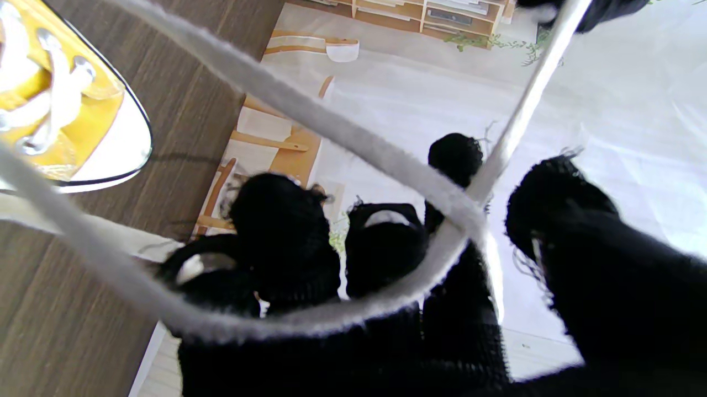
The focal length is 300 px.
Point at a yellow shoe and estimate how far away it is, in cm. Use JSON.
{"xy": [74, 124], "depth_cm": 12.9}
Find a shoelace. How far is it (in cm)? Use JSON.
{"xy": [55, 103], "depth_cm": 11.7}
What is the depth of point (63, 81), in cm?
11.7
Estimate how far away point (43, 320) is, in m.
0.20
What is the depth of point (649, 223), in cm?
40.9
